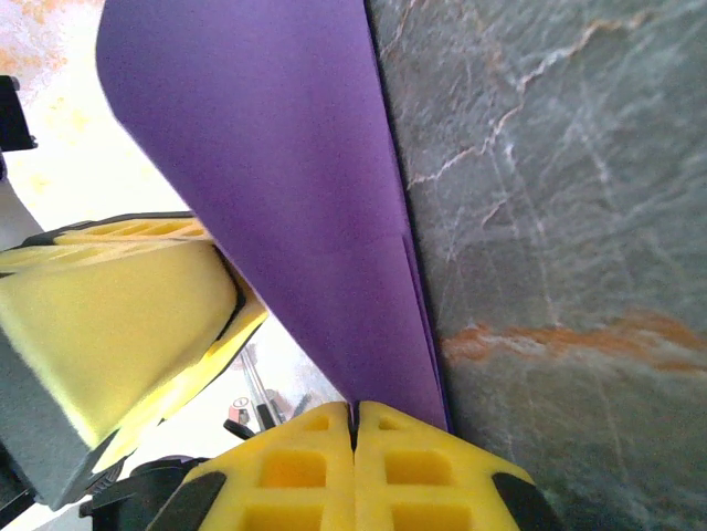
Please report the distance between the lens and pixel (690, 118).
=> I'd say 3.6cm.
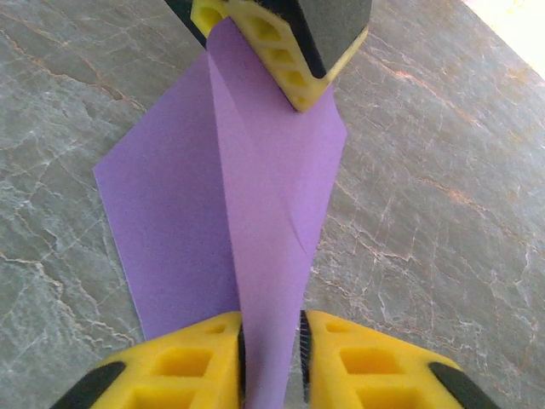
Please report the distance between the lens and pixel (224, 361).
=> I'd say 6.5cm.
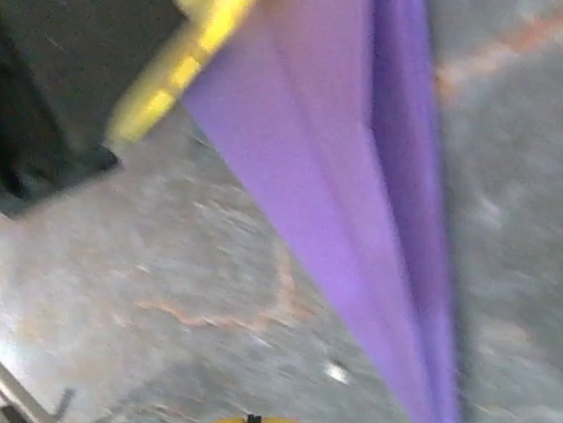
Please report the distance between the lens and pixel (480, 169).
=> I'd say 10.3cm.
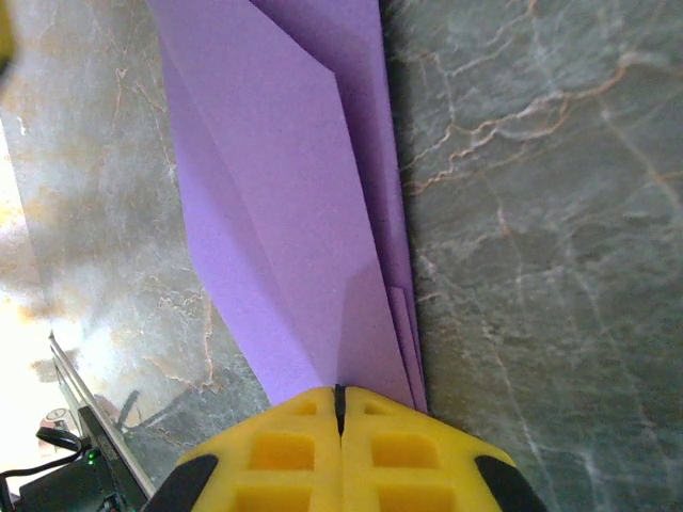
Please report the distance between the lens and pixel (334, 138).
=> I'd say 7.1cm.
